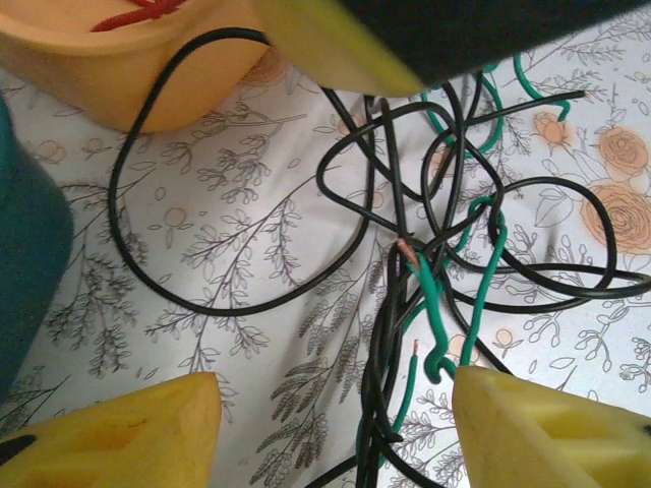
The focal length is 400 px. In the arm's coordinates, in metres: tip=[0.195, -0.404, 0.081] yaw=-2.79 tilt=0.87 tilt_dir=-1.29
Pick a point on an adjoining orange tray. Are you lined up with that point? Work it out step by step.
Adjoining orange tray: pixel (103, 73)
Where the gripper would land if lowered vertically: (322, 400)
Offset right in the picture ≈ -0.080 m
Offset up in the picture ≈ 0.105 m
Picture right, in the arm's axes = (cos(yaw), sin(yaw)) = (cos(-2.79), sin(-2.79)) = (-0.939, -0.344)
Picture up, in the arm's axes = (-sin(yaw), cos(yaw)) = (0.344, -0.939)
Move = offset right * picture right + offset up * picture up = -0.080 * (-0.939, -0.344) + 0.105 * (0.344, -0.939) = (0.111, -0.071) m
Goal = tip + move = (0.195, -0.404) + (0.111, -0.071) = (0.306, -0.475) m
Distance to move = sqrt(0.111^2 + (-0.071)^2) = 0.132 m
Lined up (within 0.02 m)? 0.132 >= 0.02, so no
